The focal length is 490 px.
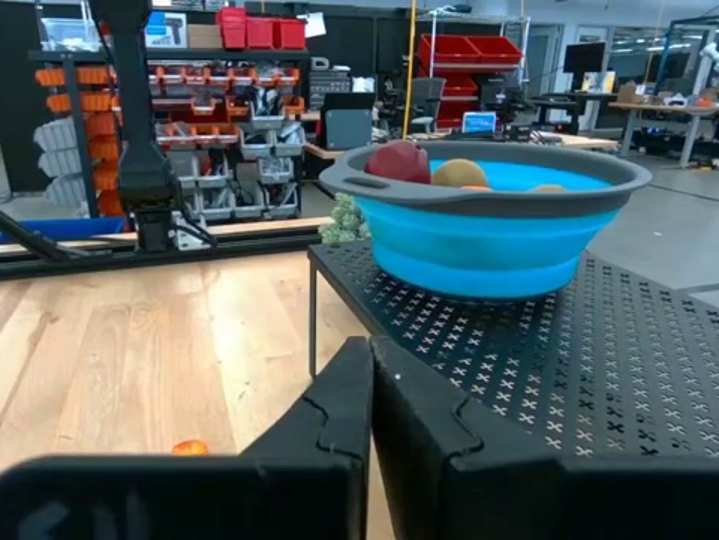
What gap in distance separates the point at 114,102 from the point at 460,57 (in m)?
3.177

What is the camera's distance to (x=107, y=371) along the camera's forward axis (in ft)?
1.513

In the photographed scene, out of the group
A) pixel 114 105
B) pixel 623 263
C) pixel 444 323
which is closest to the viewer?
pixel 444 323

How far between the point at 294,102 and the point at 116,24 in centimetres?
180.6

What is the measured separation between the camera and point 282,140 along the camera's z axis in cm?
232.8

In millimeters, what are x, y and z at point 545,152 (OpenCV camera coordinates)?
(150, -95, 405)

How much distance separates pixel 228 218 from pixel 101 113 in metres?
0.870

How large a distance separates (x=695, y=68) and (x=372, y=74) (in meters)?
3.433

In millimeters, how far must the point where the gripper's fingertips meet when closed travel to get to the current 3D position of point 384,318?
192

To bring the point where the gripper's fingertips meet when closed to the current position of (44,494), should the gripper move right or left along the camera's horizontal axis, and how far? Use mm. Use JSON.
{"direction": "left", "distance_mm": 24}

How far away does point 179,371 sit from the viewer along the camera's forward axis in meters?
0.468

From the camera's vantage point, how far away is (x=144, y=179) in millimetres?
673

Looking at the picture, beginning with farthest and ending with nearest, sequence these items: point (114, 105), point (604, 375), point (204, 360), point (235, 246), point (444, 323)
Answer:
1. point (114, 105)
2. point (235, 246)
3. point (204, 360)
4. point (444, 323)
5. point (604, 375)

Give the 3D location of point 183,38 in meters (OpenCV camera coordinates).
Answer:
(-0.771, -1.013, 2.056)

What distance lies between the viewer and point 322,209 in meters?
3.337

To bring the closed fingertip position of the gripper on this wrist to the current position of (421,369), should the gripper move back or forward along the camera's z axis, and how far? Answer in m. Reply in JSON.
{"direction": "back", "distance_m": 0.023}

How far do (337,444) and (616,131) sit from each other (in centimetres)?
666.6

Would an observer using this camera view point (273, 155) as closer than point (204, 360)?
No

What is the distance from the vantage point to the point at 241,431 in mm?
394

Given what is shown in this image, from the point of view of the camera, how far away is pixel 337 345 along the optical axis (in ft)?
1.736

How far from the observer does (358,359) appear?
8.9 cm

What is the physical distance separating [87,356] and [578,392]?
18.20 inches

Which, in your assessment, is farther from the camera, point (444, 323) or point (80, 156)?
point (80, 156)

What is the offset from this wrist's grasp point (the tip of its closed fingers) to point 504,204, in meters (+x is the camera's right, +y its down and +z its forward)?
(0.073, -0.053, 0.147)

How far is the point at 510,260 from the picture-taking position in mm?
289

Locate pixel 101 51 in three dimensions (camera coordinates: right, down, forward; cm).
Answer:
(-128.5, -108.5, 229.6)

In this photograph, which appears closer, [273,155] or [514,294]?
[514,294]
